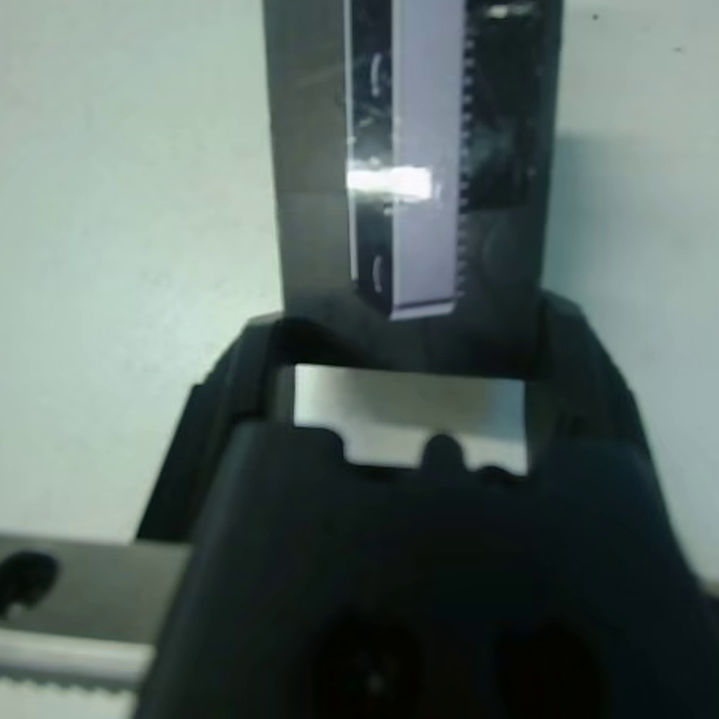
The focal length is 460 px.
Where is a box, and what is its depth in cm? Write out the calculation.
Position in the image: (413, 84)
Endpoints: (276, 177), (549, 177)
Span in pixels = 549 − 276 = 273 px
Real span ≈ 5.3 cm
Distance = focal length × real span ÷ span in pixels = 460 × 5.3 ÷ 273 = 8.9 cm
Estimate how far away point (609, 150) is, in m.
0.14
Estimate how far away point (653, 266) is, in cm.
13.2
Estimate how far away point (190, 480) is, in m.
0.07
